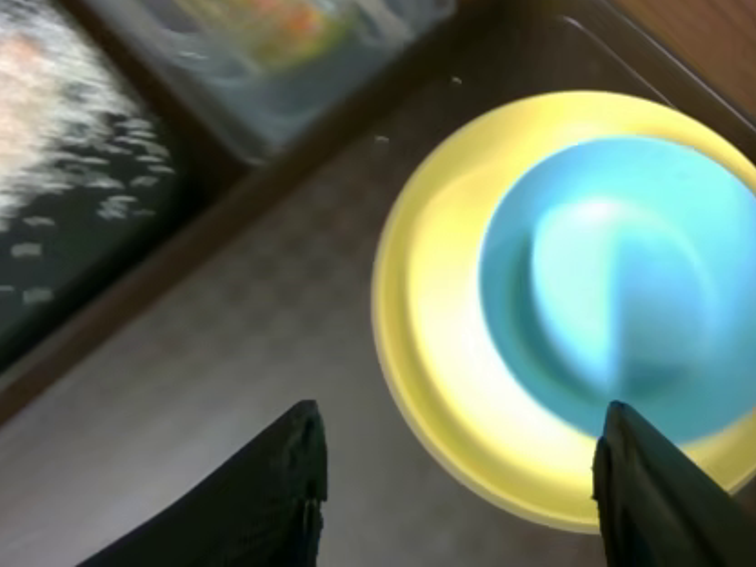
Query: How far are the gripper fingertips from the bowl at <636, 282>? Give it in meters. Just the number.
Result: 0.178
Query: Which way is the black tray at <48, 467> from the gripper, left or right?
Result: left
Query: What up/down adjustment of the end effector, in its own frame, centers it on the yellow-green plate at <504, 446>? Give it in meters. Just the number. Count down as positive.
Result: 0.112
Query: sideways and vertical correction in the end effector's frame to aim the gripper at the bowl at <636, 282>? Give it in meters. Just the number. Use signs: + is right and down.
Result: [0.077, 0.052]
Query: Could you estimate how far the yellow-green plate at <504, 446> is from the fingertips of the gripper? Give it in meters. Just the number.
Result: 0.163
